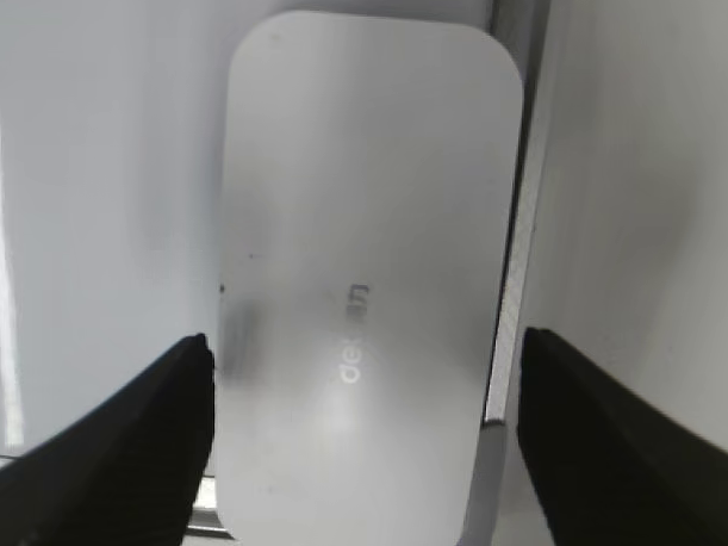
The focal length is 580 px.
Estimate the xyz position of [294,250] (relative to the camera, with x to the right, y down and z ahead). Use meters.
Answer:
(-0.017, -0.005, 0.140)

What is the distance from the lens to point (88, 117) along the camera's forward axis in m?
0.159

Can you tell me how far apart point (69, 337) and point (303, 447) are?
3.15 inches

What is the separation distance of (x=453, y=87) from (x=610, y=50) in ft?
0.168

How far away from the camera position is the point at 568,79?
15.4 cm

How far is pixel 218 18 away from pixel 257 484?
12.1 cm

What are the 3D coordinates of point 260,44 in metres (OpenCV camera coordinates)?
(-0.024, -0.052, 0.132)

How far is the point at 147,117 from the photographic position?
0.158 meters

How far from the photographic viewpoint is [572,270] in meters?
0.168

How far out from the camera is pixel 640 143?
15.7 centimetres

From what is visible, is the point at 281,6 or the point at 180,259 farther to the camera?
the point at 180,259

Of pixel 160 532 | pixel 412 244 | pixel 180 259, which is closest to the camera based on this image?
pixel 160 532

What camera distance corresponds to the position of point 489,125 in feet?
0.435

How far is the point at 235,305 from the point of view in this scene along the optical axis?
143 millimetres

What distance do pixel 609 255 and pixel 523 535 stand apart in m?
0.095

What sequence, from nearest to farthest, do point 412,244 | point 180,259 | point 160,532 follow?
point 160,532, point 412,244, point 180,259

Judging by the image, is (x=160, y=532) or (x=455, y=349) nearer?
(x=160, y=532)

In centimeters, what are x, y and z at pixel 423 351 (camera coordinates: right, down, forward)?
(1.5, 1.9, 14.5)

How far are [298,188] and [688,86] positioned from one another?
0.106 m

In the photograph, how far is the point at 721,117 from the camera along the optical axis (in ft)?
0.507

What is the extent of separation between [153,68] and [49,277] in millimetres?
68

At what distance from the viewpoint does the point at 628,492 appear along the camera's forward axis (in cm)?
7.9
